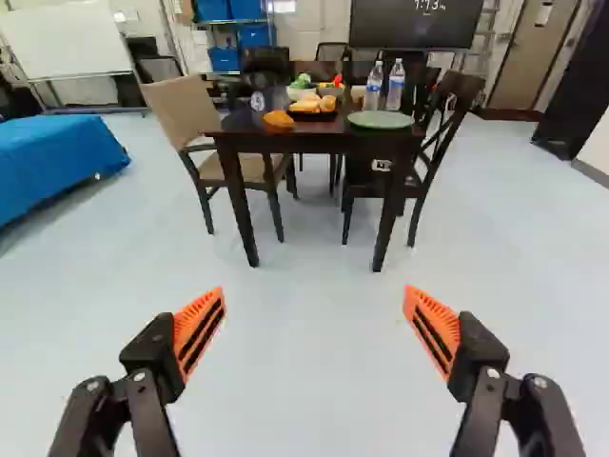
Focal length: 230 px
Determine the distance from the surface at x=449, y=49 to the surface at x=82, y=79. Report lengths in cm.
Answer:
Just about 630.4 centimetres.
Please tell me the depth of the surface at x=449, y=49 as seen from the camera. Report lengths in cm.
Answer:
Its depth is about 309.0 centimetres.
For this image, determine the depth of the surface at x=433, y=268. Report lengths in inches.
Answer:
Depth: 50.3 inches.
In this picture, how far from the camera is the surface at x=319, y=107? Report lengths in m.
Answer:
Approximately 1.005 metres.
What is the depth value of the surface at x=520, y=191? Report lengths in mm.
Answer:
Approximately 1946 millimetres.
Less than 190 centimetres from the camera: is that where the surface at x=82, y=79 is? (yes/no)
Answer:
no
